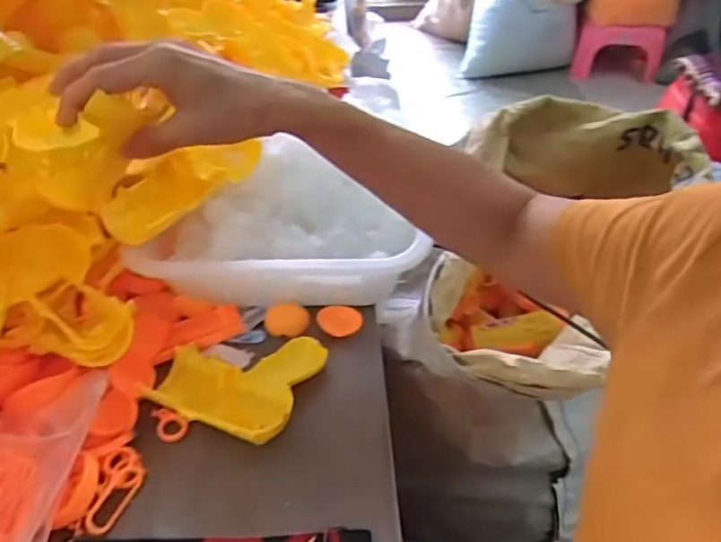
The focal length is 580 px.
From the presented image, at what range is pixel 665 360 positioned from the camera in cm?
28.3

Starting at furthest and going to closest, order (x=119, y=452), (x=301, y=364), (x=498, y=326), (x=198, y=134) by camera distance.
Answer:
(x=498, y=326) > (x=301, y=364) > (x=119, y=452) > (x=198, y=134)

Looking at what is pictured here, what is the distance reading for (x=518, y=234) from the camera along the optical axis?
426 mm

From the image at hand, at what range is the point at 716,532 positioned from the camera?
8.95 inches

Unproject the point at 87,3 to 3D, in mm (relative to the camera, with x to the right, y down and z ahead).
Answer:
(-278, -273, 593)

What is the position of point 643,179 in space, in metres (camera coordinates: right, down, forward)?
(0.429, -0.138, 0.883)

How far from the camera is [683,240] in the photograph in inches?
11.34

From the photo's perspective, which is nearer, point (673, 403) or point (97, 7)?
point (673, 403)

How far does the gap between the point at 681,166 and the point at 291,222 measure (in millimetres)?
532

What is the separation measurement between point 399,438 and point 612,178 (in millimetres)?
519

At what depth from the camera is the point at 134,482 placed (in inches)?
18.25

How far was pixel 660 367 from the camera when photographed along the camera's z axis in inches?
11.23

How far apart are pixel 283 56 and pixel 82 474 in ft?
1.737

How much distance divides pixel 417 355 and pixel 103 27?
0.477 m

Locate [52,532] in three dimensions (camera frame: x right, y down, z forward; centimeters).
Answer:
(-22.5, 19.1, 42.6)

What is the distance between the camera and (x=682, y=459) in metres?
0.255

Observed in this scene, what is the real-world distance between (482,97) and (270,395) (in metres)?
2.502

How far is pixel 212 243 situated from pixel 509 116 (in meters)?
0.457

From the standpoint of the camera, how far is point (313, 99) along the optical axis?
38.3cm

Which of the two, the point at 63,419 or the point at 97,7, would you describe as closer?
the point at 63,419

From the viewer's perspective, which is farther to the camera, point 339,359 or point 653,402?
point 339,359

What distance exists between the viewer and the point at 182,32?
0.650 metres

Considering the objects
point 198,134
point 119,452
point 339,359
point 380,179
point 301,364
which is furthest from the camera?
point 339,359
